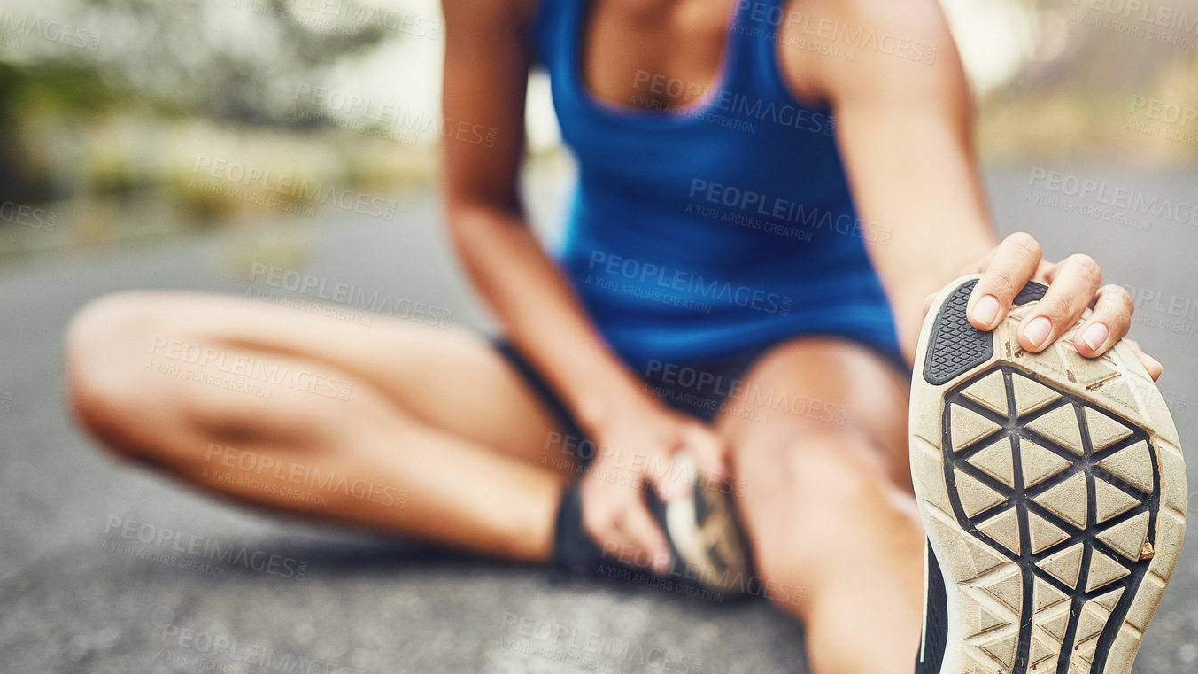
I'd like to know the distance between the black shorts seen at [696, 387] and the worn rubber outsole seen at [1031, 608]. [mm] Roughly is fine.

422

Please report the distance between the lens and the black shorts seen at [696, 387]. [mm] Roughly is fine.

959

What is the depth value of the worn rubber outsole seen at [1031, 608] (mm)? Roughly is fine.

575

